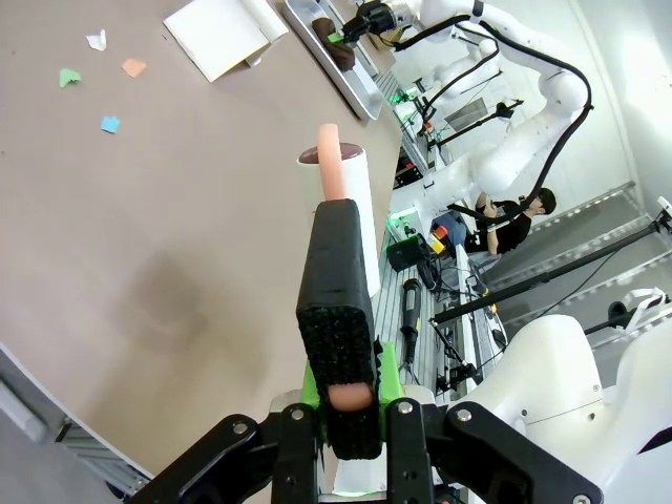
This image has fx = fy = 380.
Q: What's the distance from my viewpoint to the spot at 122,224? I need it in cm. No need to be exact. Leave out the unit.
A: 24
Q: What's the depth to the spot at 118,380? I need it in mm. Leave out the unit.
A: 196
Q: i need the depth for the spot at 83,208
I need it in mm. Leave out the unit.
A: 212
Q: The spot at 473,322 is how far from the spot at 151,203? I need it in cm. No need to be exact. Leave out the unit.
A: 117
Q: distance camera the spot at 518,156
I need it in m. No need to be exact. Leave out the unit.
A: 0.93
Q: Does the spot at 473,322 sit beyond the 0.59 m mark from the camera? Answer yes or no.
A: Yes
